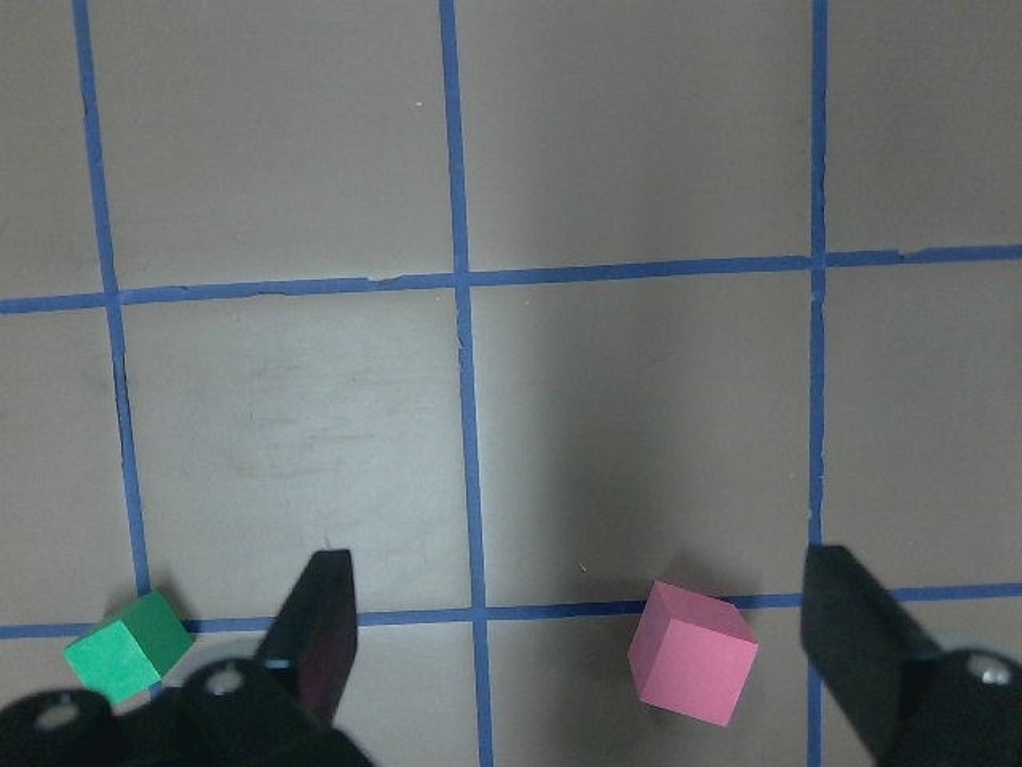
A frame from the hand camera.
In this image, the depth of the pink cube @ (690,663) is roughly 47.0 centimeters.
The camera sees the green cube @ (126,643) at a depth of 49.2 centimeters.
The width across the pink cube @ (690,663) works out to 7.9 centimeters.
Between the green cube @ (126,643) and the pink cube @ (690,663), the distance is 36.8 centimeters.
